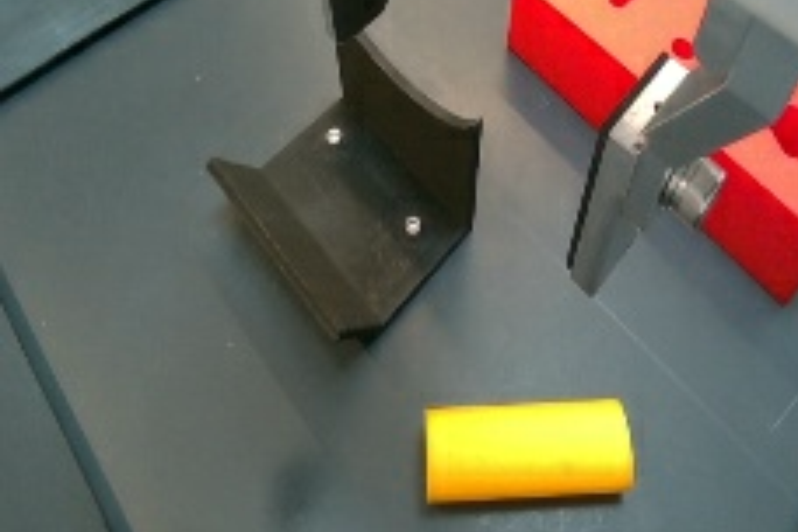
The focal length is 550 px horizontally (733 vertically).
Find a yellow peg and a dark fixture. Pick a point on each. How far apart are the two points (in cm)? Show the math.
Yellow peg: pixel (530, 453), depth ≈ 26.1 cm
Dark fixture: pixel (351, 204), depth ≈ 34.2 cm
Difference in the image plane ≈ 13.4 cm
Depth difference = 34.2 − 26.1 = 8.1 cm
Total distance = √(difference in the image plane² + depth difference²) = √(13.4² + 8.1²) = 15.7 cm
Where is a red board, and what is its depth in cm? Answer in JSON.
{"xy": [614, 15], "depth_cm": 35.8}
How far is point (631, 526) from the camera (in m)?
0.27
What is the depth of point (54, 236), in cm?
33.7
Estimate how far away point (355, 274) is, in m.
0.32
